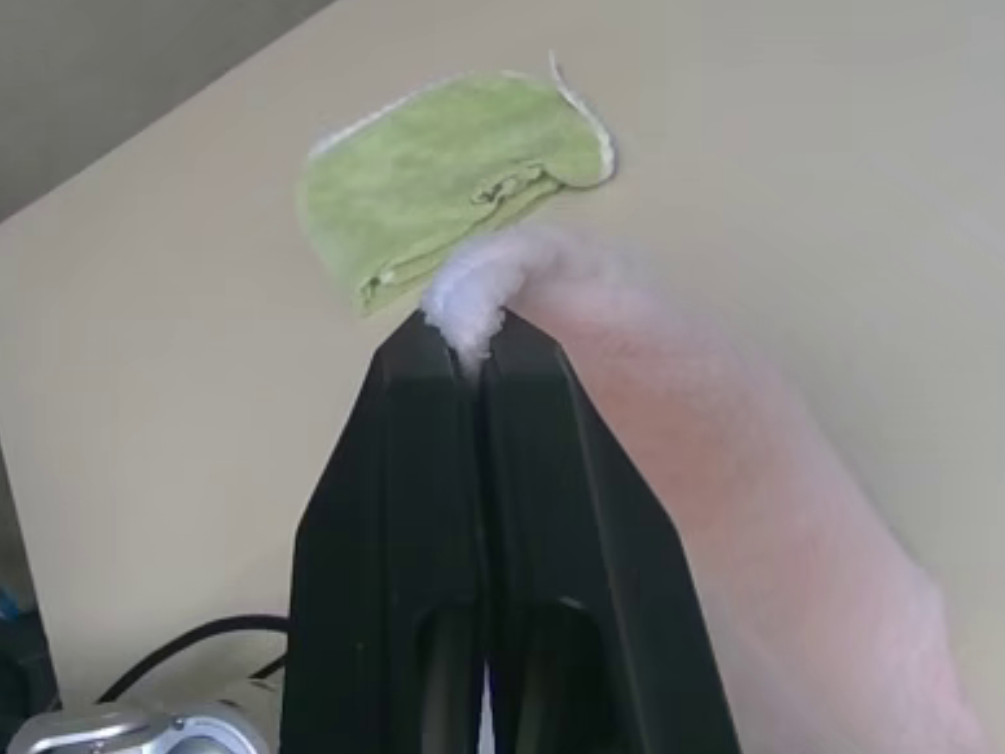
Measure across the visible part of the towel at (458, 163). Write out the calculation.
Physical size ≈ 17.2 cm
Opposite edges: (313, 245), (575, 98)
Size in the image = √((575 − 313)² + (245 − 98)²) = 300 px
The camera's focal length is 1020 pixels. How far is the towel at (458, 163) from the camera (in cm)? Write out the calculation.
Depth = focal length × physical size / size in the image = 1020 × 17.2 / 300 = 58.5 cm
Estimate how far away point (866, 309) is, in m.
0.438
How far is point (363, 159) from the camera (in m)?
0.612
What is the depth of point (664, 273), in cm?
49.1
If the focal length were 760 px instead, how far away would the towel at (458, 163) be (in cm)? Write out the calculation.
Depth = focal length × physical size / size in the image = 760 × 17.2 / 300 = 43.6 cm
